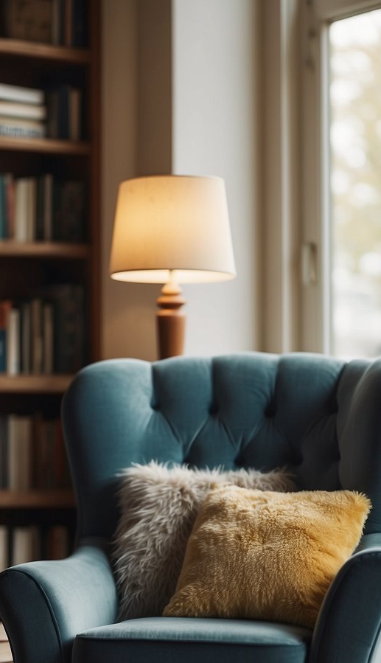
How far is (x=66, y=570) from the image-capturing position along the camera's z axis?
7.42ft

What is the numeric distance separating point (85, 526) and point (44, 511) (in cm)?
85

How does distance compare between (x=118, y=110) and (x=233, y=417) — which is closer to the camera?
(x=233, y=417)

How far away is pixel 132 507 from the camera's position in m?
2.52

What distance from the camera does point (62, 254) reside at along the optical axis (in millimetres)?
3307

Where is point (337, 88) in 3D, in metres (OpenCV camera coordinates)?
(0.47, -0.78, 3.39)

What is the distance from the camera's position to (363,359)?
263cm

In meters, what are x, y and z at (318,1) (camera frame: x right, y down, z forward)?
(0.41, -1.06, 3.41)

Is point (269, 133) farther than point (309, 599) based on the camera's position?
Yes

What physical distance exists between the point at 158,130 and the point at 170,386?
97 centimetres

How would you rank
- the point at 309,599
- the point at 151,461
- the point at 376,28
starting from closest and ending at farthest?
the point at 309,599 < the point at 151,461 < the point at 376,28

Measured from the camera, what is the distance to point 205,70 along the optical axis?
3345 mm

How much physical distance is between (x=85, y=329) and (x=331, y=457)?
1123 mm

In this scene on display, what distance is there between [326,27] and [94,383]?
58.9 inches

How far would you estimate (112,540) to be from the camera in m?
2.57

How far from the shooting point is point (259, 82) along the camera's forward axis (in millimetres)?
3471

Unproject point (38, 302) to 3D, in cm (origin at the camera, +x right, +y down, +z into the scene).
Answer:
(-49, -9, 334)

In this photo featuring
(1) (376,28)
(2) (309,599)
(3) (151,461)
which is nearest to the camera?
(2) (309,599)

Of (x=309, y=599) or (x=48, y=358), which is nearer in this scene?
(x=309, y=599)

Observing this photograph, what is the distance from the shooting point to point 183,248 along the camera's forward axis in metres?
2.77

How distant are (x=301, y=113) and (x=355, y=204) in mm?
367

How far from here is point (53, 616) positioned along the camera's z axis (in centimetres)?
212

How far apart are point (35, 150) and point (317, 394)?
1263mm
